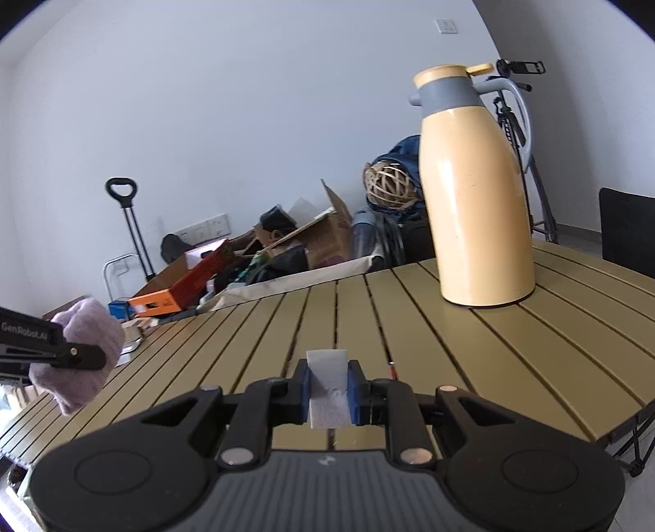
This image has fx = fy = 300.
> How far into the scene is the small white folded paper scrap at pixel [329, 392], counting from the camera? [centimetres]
About 12.7 cm from the camera.
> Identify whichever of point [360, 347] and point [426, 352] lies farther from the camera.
Point [360, 347] is the farther one.
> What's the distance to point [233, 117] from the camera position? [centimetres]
107.1 cm from the camera.
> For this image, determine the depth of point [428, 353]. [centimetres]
Roughly 29.8 cm from the viewpoint.
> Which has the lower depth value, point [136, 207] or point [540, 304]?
It looks like point [540, 304] is nearer.
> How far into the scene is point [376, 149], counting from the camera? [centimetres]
That's 109.8 cm.
